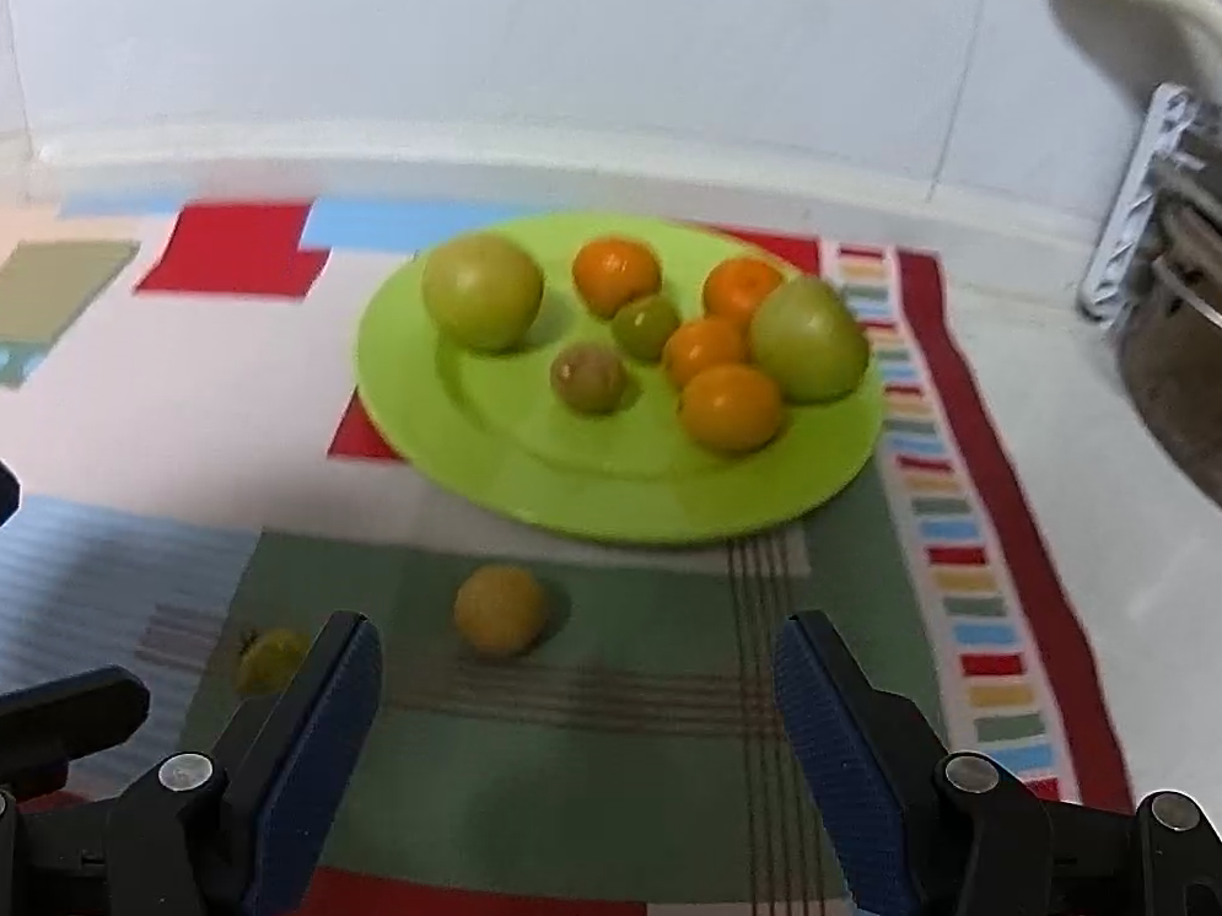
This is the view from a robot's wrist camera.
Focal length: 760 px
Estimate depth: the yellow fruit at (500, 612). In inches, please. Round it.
8
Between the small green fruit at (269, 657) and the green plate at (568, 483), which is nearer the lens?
small green fruit
